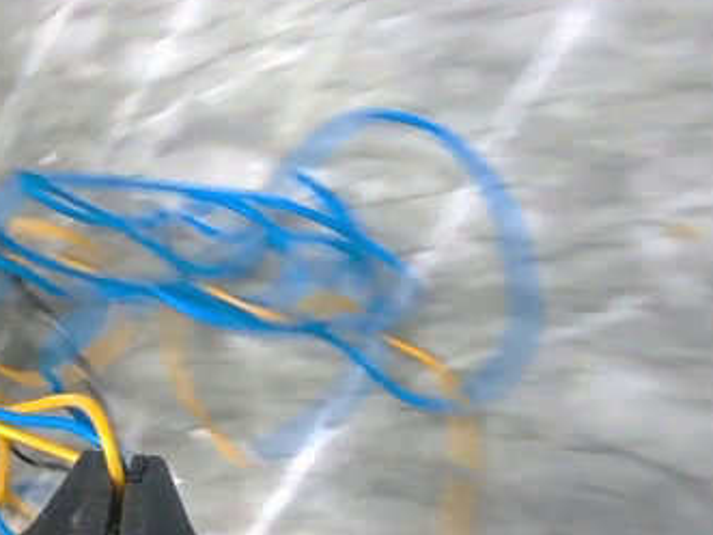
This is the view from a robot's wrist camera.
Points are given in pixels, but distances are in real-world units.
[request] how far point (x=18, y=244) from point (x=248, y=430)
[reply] 74 mm or so.
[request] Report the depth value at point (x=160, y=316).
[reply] Its depth is about 215 mm.
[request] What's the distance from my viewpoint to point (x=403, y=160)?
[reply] Roughly 206 mm from the viewpoint.
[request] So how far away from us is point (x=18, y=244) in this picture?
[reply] It's about 222 mm away.
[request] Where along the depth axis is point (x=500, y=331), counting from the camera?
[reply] The camera is 201 mm from point (x=500, y=331).
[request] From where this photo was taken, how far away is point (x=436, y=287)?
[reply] Somewhere near 204 mm.
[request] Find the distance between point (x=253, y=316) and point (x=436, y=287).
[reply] It's about 40 mm.
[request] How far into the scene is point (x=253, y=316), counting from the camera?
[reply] 211 mm or so.
